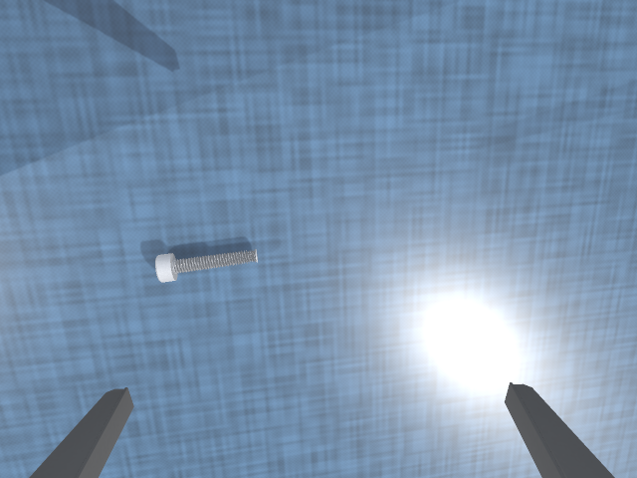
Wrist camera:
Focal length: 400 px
In the real scene, pixel (x=463, y=208) and the bolt seen at (x=174, y=266) are separated by 17 cm, point to point.
Of pixel (x=239, y=455) and the bolt seen at (x=174, y=266), the one nearer the lens is the bolt seen at (x=174, y=266).
Looking through the camera, pixel (x=270, y=50) is about 21 cm away.
Seen from the camera, pixel (x=594, y=101) lies at a depth of 24 cm.
